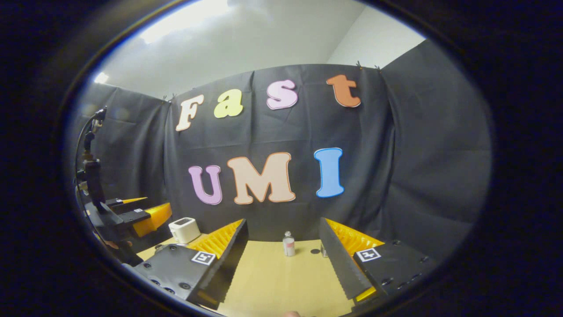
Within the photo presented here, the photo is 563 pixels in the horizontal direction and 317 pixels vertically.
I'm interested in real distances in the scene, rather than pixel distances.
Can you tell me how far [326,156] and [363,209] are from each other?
45.0cm

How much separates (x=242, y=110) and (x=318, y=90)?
49.1 centimetres

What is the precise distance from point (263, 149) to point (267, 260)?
703mm

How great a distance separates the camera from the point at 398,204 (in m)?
0.574

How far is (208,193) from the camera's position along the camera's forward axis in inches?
30.65

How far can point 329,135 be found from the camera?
746mm

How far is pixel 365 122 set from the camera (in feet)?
2.357

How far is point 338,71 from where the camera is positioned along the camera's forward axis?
0.731m

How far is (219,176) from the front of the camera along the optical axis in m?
0.780

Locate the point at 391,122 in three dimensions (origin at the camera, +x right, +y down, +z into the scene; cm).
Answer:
(71.4, -29.7, 68.0)

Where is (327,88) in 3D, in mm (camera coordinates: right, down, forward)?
(289, -529, 742)

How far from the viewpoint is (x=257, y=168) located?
77.8 cm

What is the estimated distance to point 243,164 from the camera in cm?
77.8

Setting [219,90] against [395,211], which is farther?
[219,90]

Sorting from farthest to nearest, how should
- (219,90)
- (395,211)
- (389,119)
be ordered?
(219,90), (389,119), (395,211)

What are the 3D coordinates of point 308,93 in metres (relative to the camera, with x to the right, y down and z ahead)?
(0.163, -0.470, 0.753)

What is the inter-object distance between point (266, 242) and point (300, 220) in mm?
298

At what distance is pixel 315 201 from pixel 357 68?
3.646ft

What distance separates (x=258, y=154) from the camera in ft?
2.548

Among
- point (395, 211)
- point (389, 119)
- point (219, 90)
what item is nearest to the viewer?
point (395, 211)

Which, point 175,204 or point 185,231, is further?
point 175,204

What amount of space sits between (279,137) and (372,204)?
744 mm

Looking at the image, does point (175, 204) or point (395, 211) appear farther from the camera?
point (175, 204)
